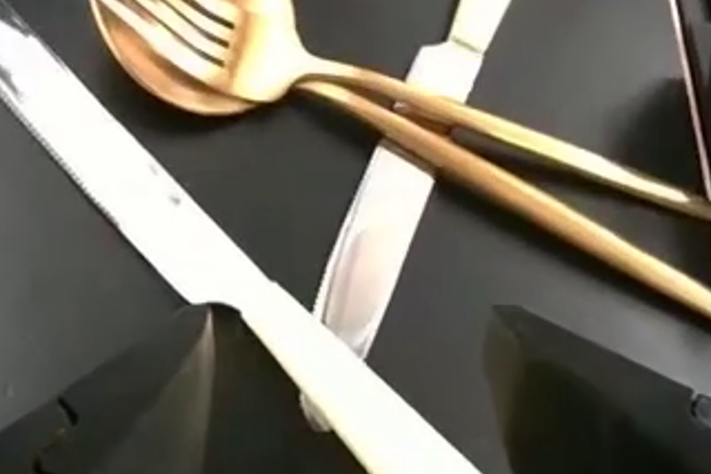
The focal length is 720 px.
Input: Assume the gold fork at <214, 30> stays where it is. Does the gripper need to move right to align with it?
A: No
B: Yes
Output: A
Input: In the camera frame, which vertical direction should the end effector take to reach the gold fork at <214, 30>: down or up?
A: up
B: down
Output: A
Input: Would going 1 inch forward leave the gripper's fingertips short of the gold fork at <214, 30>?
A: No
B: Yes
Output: B
